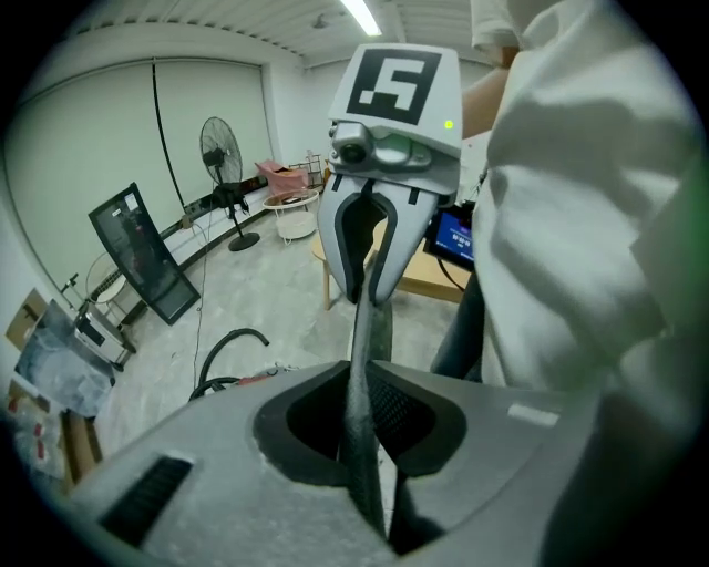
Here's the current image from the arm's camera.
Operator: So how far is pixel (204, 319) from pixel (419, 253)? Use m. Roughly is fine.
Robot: Around 1.58 m.
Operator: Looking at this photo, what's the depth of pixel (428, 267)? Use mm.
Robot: 712 mm, roughly.
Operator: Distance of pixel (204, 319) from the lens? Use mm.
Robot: 1025 mm from the camera.
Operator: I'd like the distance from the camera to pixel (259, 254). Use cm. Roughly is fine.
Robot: It's roughly 165 cm from the lens.
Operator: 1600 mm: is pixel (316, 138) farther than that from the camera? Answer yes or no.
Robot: yes
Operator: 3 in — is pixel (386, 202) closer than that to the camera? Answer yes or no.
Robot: no
